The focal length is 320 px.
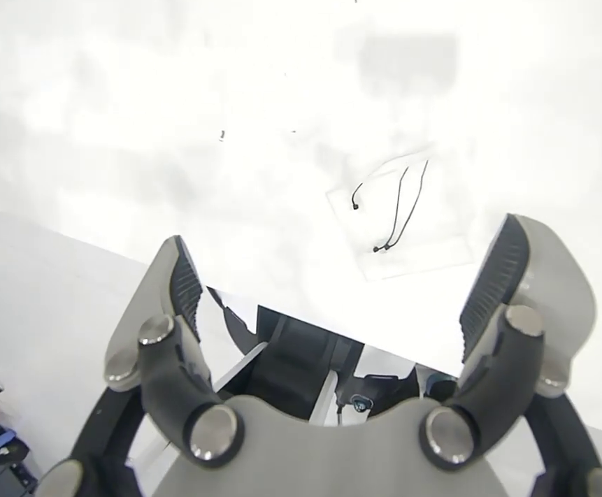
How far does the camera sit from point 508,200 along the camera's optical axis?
0.230 m

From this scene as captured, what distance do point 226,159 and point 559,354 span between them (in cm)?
30.8

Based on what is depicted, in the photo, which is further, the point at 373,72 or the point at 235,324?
the point at 235,324

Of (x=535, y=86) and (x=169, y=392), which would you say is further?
(x=535, y=86)

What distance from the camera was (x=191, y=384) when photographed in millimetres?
77

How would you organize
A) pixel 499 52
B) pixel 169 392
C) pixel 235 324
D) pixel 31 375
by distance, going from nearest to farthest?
pixel 169 392 < pixel 499 52 < pixel 235 324 < pixel 31 375

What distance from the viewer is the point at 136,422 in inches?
3.46

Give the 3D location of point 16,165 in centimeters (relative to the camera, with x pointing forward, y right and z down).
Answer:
(45.7, -37.7, -11.6)

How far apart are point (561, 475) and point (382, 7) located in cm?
25.4

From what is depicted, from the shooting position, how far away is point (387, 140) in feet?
0.803

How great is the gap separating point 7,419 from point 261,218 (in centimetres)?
487.1

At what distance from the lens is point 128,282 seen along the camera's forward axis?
1.812m

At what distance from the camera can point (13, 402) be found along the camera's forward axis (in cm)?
348.0

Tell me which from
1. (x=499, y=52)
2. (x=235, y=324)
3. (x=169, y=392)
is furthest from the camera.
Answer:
(x=235, y=324)

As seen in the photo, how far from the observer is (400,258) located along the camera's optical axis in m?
0.300

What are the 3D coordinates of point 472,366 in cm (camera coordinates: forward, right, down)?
(7.4, 4.2, 2.8)

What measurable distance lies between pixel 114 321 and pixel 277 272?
2046 millimetres

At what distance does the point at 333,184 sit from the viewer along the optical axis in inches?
11.28

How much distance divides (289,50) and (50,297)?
8.244 feet

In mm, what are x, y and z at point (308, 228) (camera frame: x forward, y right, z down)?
(325, 11, -23)

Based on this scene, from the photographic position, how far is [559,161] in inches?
7.93

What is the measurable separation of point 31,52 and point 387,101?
1.250 ft

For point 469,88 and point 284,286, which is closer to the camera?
point 469,88
